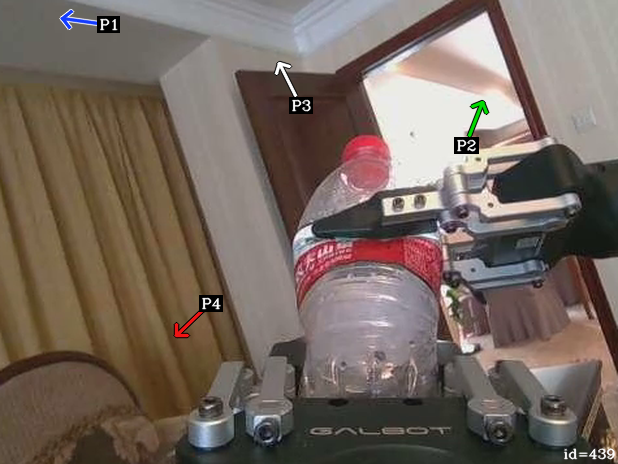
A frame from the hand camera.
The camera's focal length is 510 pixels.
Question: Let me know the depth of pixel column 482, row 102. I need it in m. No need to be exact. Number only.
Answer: 2.5

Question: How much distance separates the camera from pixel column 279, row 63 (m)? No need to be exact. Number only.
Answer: 2.8

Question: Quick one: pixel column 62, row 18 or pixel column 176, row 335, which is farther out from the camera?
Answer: pixel column 176, row 335

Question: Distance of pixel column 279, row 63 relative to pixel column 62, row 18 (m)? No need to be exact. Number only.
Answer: 1.1

